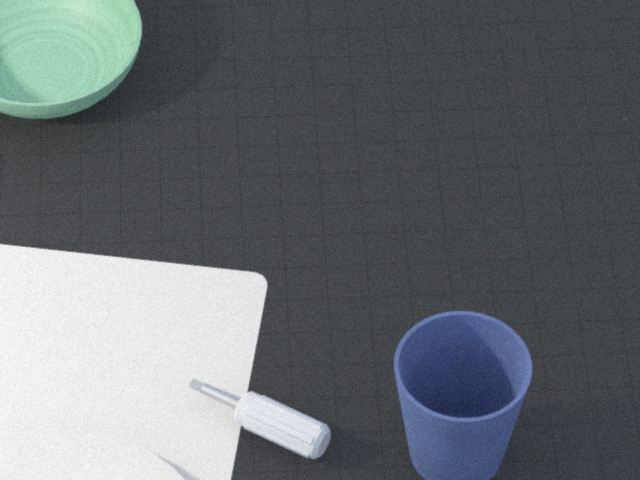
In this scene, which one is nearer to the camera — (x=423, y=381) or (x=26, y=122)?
(x=423, y=381)

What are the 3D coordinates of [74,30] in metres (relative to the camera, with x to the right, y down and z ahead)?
(-0.190, -0.162, 2.093)

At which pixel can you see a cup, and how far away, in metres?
(460, 385), 1.847 metres

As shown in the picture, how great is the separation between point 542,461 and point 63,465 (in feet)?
1.07

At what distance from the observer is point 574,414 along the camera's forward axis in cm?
187.2

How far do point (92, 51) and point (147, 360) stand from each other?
11.76 inches

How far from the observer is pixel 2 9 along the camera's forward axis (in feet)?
6.85

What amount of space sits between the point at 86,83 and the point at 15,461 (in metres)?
0.36

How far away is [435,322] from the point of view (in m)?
1.80

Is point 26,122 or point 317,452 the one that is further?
point 26,122

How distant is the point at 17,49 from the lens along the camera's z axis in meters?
2.08

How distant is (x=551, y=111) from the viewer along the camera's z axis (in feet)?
6.73

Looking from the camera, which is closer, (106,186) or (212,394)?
(212,394)

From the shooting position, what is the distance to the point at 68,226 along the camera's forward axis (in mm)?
1976

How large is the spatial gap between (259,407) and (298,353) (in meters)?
0.07

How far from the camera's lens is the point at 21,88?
205.7cm

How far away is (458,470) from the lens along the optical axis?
71.11 inches

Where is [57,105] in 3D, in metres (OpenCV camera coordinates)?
(-0.194, -0.099, 1.991)
